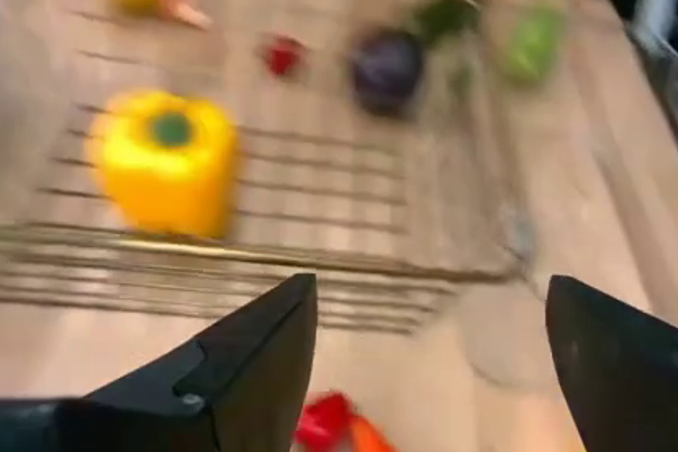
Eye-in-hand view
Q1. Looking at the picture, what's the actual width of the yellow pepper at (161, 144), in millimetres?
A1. 73 millimetres

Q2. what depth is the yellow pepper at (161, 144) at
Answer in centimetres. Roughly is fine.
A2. 28 centimetres

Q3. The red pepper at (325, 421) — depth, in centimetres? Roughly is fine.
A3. 26 centimetres

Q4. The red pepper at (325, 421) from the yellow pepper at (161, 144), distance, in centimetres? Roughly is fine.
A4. 16 centimetres

